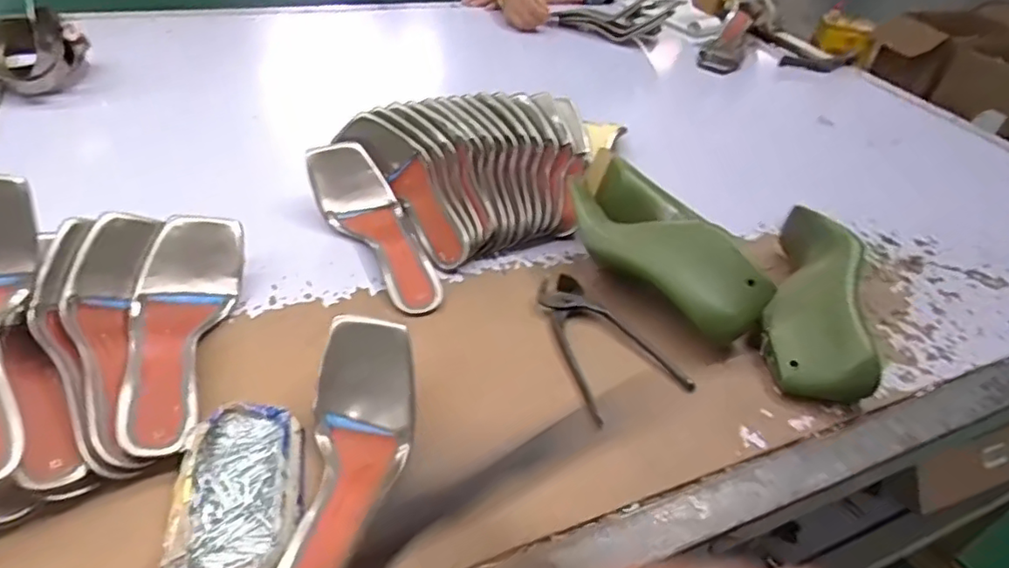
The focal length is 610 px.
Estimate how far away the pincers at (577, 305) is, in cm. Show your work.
Edges: (538, 288), (603, 425)
Actual size: about 13.9 cm
Size in pixels = sqrt((603 - 538)^2 + (425 - 288)^2) = 152 px
Distance = focal length * actual size / size in pixels = 610 * 13.9 / 152 = 55.8 cm
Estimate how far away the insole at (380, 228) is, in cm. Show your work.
Edges: (322, 146), (426, 313)
Actual size: about 20.2 cm
Size in pixels = sqrt((426 - 322)^2 + (313 - 146)^2) = 197 px
Distance = focal length * actual size / size in pixels = 610 * 20.2 / 197 = 62.5 cm
